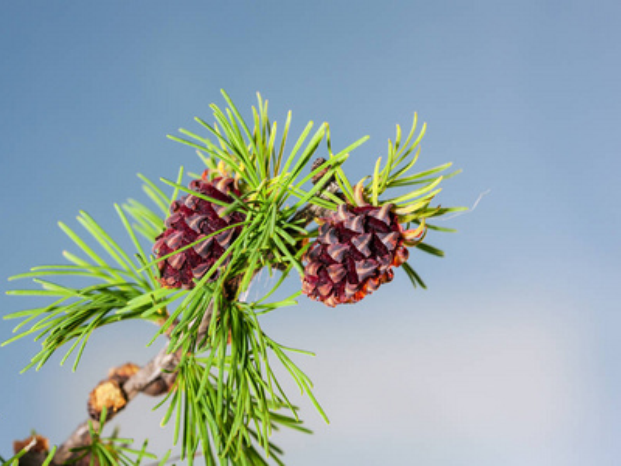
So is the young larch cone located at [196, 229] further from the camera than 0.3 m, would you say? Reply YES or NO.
NO

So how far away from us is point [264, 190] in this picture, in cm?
That's 22.2 cm.

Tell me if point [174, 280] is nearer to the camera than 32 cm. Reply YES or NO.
YES

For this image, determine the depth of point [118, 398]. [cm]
I'd say 26.2 cm.

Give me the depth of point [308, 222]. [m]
0.224 m from the camera.

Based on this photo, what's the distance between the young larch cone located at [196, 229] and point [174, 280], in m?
0.013 m

